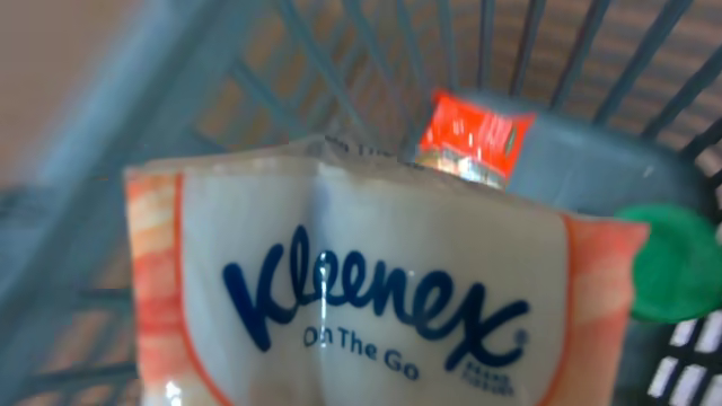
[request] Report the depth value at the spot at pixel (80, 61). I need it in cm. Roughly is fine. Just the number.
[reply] 12
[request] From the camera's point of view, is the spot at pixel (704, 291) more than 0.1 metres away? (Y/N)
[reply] Y.
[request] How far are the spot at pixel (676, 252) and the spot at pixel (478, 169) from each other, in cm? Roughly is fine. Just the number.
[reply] 15
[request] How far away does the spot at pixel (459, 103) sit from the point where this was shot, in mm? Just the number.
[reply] 334
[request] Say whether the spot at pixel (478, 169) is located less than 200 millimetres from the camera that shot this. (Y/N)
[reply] N.
